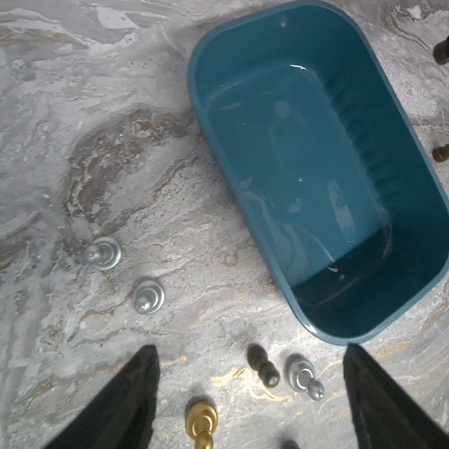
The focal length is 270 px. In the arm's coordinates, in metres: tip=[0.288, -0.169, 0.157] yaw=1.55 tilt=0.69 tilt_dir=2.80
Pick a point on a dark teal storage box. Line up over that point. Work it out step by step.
Dark teal storage box: at (328, 171)
Where the gripper would land: (212, 302)
Error right in the image ≈ 0.113 m
Error up in the image ≈ 0.115 m
Image right, in the arm's axes = (cos(yaw), sin(yaw)) = (cos(1.55), sin(1.55)) = (0.021, 1.000)
Image up, in the arm's axes = (-sin(yaw), cos(yaw)) = (-1.000, 0.021)
Move = error right × image right + error up × image up = 0.113 × (0.021, 1.000) + 0.115 × (-1.000, 0.021) = (-0.113, 0.115) m
Target = tip + move = (0.288, -0.169) + (-0.113, 0.115) = (0.175, -0.054) m
Distance to move = √((-0.113)² + 0.115²) = 0.161 m
Lined up before moving (within 0.02 m)? 0.161 ≥ 0.02, so no
